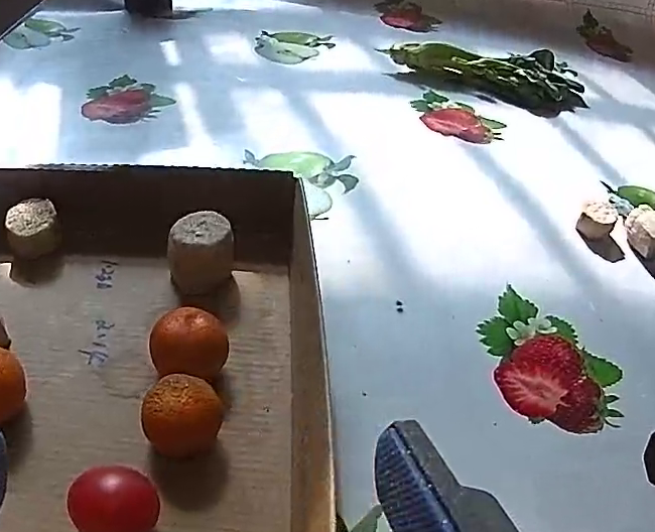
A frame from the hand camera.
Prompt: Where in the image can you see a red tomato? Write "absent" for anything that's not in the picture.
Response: (112,506)

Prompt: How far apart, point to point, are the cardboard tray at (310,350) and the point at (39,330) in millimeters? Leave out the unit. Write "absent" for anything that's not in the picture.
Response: 128

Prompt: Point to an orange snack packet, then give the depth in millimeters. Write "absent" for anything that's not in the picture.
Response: absent

